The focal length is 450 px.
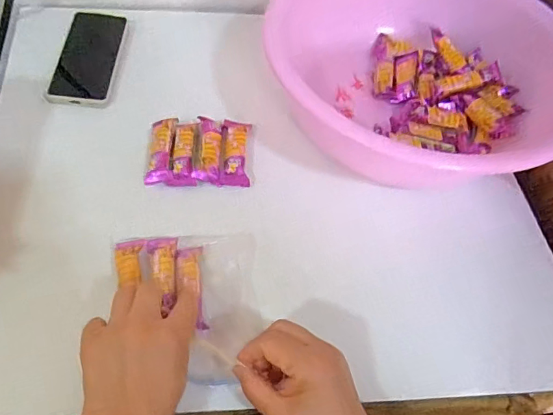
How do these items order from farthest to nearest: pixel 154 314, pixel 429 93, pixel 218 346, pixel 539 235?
pixel 429 93 → pixel 539 235 → pixel 218 346 → pixel 154 314

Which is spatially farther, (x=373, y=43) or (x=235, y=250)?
(x=373, y=43)

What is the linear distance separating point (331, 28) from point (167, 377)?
482mm

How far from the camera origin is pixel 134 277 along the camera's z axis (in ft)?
1.306

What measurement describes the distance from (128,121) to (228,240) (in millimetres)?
197

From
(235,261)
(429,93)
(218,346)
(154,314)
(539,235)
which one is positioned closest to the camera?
(154,314)

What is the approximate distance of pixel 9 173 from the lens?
448 millimetres

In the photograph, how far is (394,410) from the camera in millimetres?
409

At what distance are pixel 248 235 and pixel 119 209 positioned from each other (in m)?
0.137

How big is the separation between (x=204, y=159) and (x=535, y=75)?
396mm

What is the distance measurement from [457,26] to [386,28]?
0.090 m

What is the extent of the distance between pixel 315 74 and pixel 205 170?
0.677 ft

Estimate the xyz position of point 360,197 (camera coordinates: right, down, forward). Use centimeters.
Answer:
(8.6, -0.8, 49.5)

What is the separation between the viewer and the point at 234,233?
0.465 m

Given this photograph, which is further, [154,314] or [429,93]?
[429,93]

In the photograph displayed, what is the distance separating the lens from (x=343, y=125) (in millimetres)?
450

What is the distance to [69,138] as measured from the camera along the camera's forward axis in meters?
0.492

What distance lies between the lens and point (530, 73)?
23.13 inches

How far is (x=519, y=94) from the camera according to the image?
59.4 cm

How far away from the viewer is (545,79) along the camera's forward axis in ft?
1.851

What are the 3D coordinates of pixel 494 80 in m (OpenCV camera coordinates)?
(0.258, -0.148, 0.599)

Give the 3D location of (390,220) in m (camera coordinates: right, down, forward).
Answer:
(0.114, 0.016, 0.479)

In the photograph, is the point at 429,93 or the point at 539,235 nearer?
the point at 539,235
